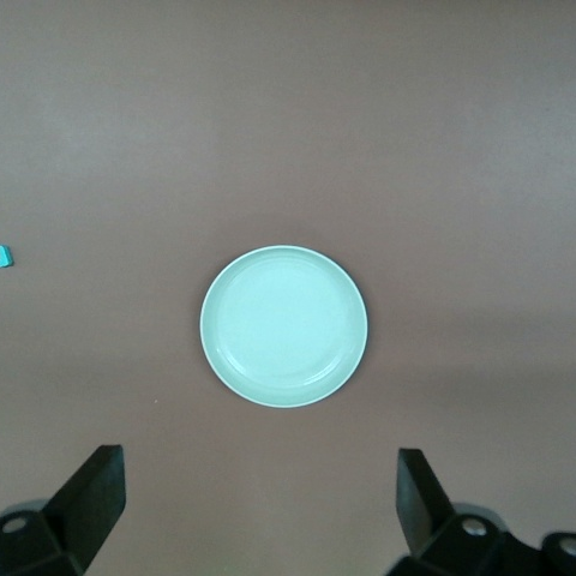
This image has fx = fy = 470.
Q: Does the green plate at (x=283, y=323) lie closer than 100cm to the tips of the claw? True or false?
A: True.
